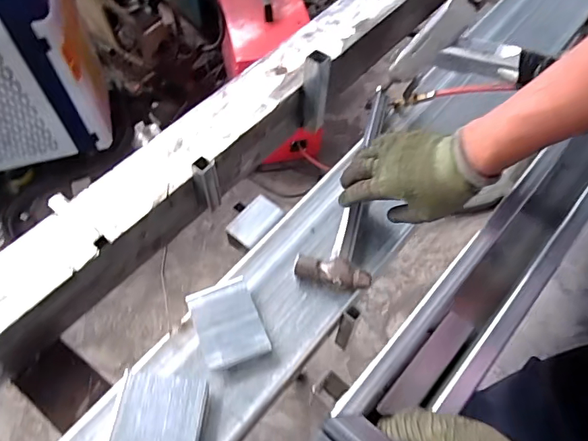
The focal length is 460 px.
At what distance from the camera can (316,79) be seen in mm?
747

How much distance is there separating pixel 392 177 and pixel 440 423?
26.9 centimetres

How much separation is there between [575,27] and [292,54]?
53.2cm

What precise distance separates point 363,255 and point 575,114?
1.004ft

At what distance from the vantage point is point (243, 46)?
1.396 m

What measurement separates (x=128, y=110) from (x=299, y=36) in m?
1.002

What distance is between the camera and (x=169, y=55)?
5.164 ft

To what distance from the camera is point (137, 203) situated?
0.625m

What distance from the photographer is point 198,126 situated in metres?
0.692

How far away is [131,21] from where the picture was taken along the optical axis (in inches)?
59.62

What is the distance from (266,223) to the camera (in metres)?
0.655

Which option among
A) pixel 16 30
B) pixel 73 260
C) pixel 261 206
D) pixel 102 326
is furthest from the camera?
pixel 102 326

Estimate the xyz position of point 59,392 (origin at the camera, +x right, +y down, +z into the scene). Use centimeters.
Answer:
(-31.4, 23.0, 59.4)

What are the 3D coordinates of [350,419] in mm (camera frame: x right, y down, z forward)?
(48, 172, 406)

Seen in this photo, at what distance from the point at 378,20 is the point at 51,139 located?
106.3 centimetres

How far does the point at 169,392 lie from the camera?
508 millimetres

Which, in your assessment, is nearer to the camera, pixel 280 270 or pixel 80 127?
pixel 280 270

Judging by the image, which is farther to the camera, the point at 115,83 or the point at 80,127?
the point at 115,83

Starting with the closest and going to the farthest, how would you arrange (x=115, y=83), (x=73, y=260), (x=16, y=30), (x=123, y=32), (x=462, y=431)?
1. (x=462, y=431)
2. (x=73, y=260)
3. (x=16, y=30)
4. (x=123, y=32)
5. (x=115, y=83)

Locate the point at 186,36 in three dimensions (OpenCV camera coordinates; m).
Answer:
(-0.369, -0.629, 1.555)

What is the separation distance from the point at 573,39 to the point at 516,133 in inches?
22.51

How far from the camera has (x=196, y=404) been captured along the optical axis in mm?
504

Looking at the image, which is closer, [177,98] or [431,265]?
[431,265]
